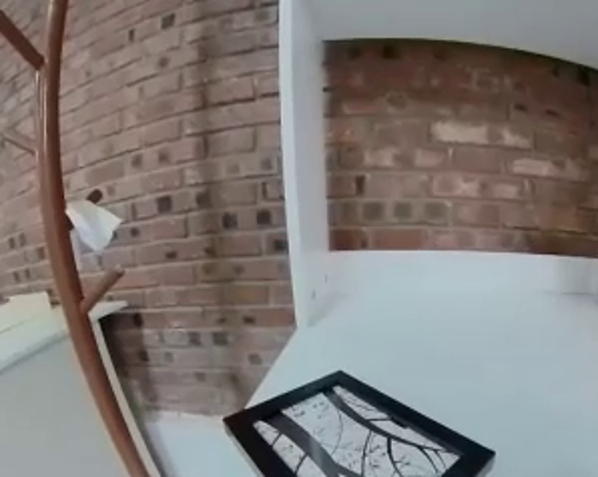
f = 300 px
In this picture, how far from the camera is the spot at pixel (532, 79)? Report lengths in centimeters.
55.4 centimeters
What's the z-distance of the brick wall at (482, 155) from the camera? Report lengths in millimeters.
596 millimeters
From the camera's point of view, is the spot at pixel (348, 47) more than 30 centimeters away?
yes
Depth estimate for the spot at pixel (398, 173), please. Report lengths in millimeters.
643 millimeters
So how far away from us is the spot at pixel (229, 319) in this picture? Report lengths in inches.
29.9 inches
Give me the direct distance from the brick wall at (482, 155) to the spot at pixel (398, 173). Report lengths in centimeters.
18.9 centimeters
